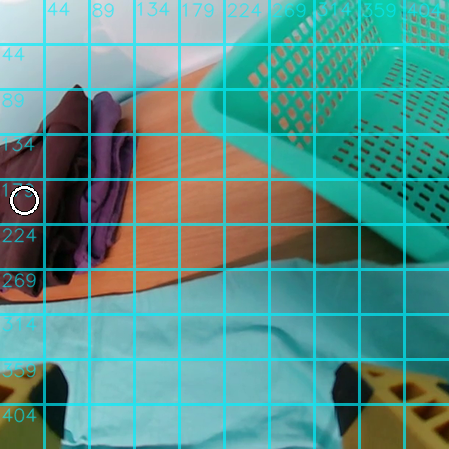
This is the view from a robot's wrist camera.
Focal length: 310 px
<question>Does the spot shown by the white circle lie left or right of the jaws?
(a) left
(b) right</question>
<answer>(a)</answer>
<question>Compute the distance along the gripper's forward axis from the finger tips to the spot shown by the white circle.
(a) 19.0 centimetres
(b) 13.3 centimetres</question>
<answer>(a)</answer>
